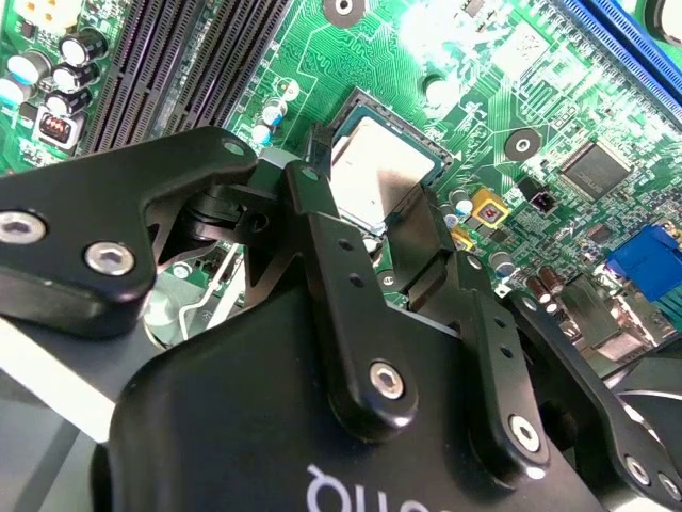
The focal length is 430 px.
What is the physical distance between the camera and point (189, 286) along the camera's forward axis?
198 millimetres

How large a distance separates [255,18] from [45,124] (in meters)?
0.08

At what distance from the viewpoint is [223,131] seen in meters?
0.11

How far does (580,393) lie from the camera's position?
99 mm

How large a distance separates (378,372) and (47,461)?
0.713 ft

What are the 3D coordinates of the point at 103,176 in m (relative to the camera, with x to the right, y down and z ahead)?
(-0.044, -0.015, 0.078)

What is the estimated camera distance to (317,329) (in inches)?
3.00

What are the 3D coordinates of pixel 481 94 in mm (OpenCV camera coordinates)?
(46, -51, 135)

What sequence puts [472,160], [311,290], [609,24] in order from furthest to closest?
[472,160] → [609,24] → [311,290]

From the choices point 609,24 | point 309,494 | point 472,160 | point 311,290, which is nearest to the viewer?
point 309,494

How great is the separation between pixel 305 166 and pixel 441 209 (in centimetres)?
6.2

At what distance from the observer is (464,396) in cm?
8.2

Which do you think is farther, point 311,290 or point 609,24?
point 609,24

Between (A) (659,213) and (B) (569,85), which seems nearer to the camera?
(B) (569,85)

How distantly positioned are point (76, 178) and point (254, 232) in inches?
1.79

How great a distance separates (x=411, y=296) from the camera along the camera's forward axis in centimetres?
13.5

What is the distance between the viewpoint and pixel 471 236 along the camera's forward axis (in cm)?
17.0

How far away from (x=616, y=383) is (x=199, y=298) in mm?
172

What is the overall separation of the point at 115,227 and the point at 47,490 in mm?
197

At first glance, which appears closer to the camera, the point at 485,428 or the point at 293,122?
the point at 485,428

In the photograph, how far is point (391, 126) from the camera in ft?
0.45

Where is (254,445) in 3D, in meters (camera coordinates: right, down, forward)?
(-0.011, 0.025, 0.055)

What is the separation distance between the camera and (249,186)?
0.11 metres
